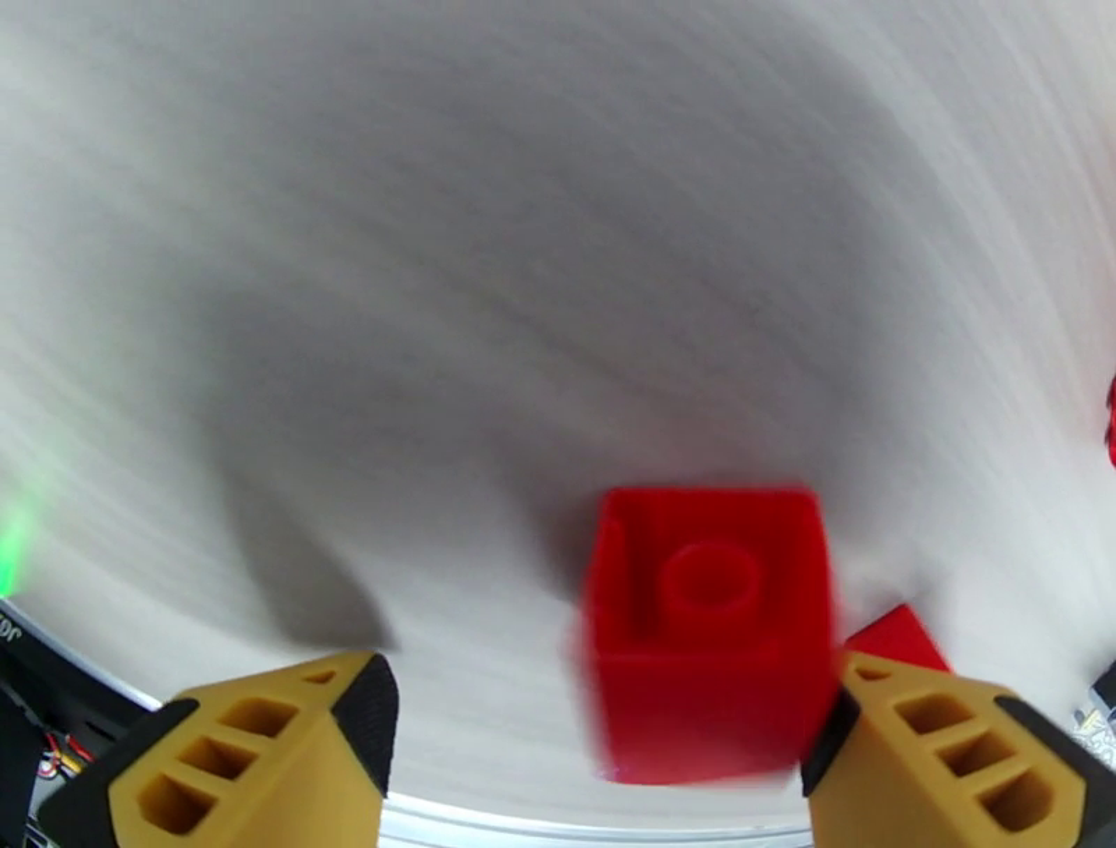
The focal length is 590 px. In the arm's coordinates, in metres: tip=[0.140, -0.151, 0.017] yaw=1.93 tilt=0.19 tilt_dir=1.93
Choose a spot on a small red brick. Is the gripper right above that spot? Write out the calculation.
Small red brick: pixel (705, 650)
Spot straight below the gripper: (591, 697)
Gap right in the image ≈ 0.011 m
Gap up in the image ≈ 0.028 m
Image right, in the arm's axes = (cos(yaw), sin(yaw)) = (cos(1.93), sin(1.93)) = (-0.352, 0.936)
Image up, in the arm's axes = (-sin(yaw), cos(yaw)) = (-0.936, -0.352)
Move = gap right × image right + gap up × image up = 0.011 × (-0.352, 0.936) + 0.028 × (-0.936, -0.352) = (-0.030, 0.000) m
New position = tip + move = (0.140, -0.151) + (-0.030, 0.000) = (0.110, -0.151) m
Distance to move = √((-0.030)² + 0.000²) = 0.030 m
Lined up (within 0.02 m)? 0.030 ≥ 0.02, so no
